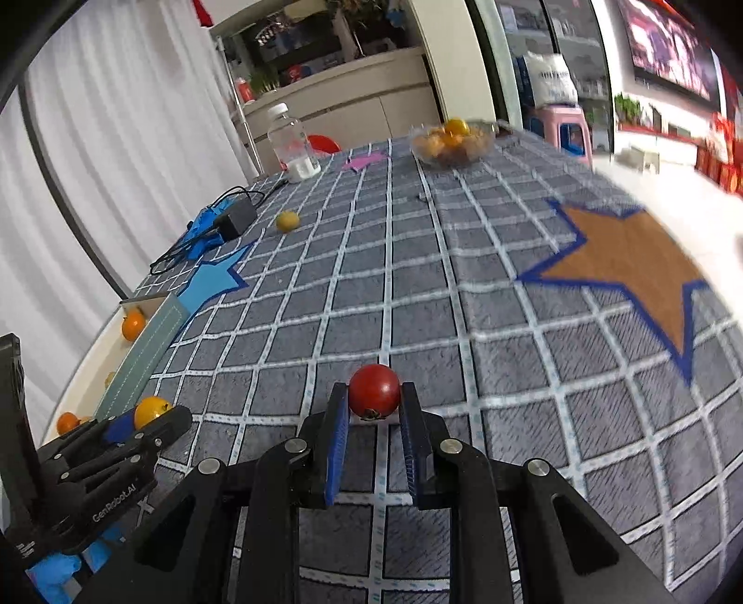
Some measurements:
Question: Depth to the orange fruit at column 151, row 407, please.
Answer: 14.5 centimetres

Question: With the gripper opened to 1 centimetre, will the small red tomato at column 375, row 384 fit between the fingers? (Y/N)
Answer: N

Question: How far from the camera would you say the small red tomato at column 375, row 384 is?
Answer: 11.0 centimetres

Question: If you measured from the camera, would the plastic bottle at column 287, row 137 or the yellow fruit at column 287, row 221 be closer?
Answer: The yellow fruit

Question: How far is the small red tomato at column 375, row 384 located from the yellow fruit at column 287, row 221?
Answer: 26.3 centimetres

